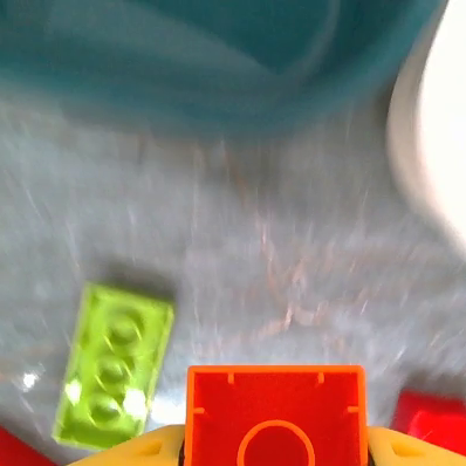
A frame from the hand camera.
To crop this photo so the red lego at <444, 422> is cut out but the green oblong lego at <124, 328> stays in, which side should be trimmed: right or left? right
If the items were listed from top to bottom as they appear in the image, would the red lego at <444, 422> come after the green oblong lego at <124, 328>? yes
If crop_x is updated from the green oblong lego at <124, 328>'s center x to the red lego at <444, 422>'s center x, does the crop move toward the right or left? right
